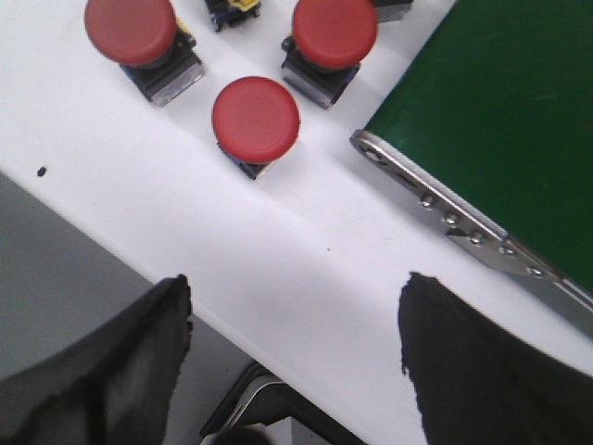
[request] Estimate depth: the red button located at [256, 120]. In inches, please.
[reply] about 7.8 inches
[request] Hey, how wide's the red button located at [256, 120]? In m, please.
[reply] about 0.037 meters
